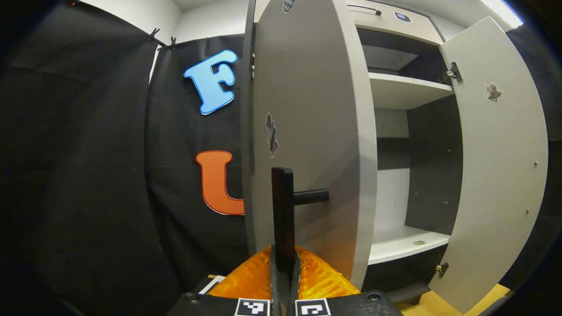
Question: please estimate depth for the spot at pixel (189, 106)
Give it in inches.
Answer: 30.2 inches

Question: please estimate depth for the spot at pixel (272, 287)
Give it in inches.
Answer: 3.3 inches

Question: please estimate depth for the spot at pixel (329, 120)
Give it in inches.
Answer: 5.3 inches

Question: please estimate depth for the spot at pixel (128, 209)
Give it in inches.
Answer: 23.7 inches

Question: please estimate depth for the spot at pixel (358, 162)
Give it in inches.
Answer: 4.3 inches

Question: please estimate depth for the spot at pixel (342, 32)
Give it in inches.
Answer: 4.3 inches

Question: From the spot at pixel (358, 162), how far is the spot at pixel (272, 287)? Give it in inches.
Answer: 3.7 inches

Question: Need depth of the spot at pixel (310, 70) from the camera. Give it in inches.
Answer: 6.0 inches

